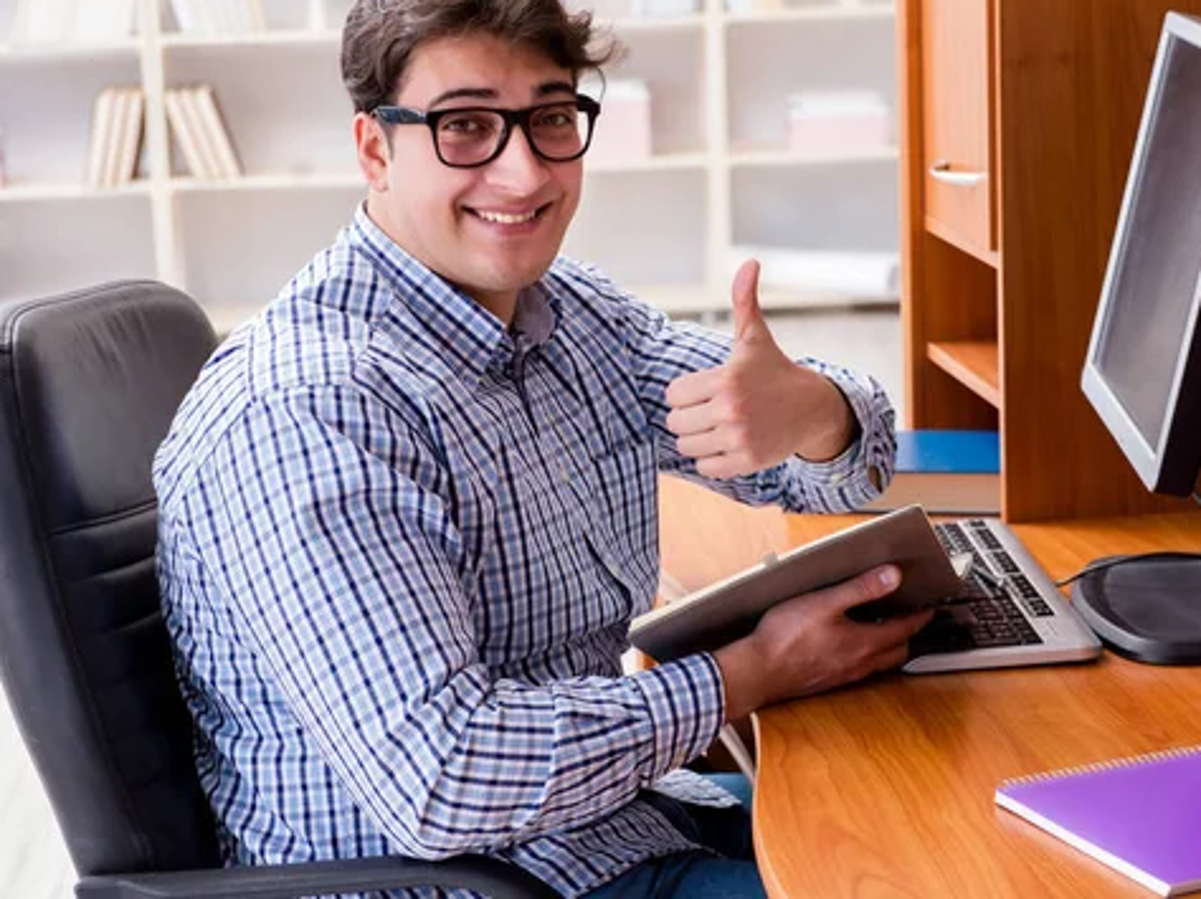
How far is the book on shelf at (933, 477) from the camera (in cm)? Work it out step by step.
Endpoints: (865, 509), (1001, 509)
Physical size ≈ 15.1 cm
Apparent size = 1001 − 865 = 136 px
Focal length ≈ 2150 px
Distance = focal length × physical size ÷ apparent size = 2150 × 15.1 ÷ 136 = 238.7 cm
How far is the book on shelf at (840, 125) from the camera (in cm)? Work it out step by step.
Endpoints: (786, 121), (893, 121)
Physical size ≈ 33.5 cm
Apparent size = 893 − 786 = 107 px
Distance = focal length × physical size ÷ apparent size = 2150 × 33.5 ÷ 107 = 673.1 cm
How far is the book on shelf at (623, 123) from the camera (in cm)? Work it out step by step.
Endpoints: (620, 79), (620, 167)
Physical size ≈ 27.4 cm
Apparent size = 167 − 79 = 88 px
Distance = focal length × physical size ÷ apparent size = 2150 × 27.4 ÷ 88 = 669.4 cm
